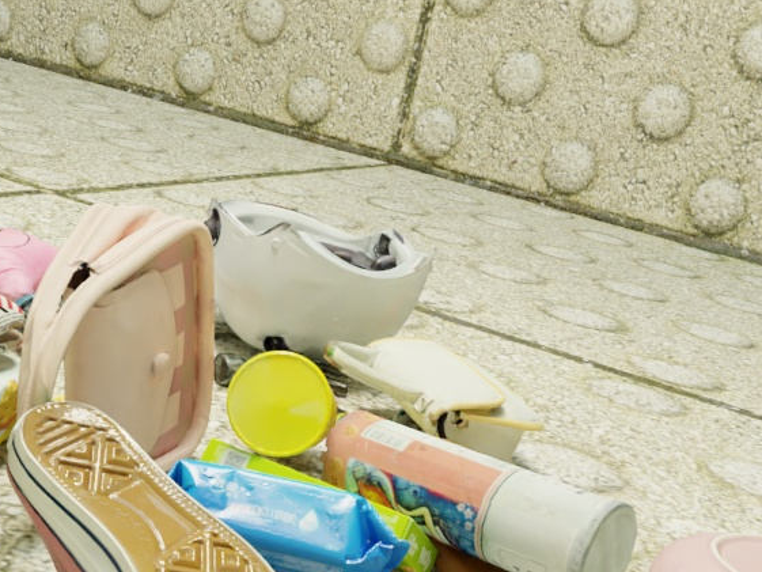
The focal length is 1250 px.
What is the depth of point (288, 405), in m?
0.899
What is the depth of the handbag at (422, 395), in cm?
110.8
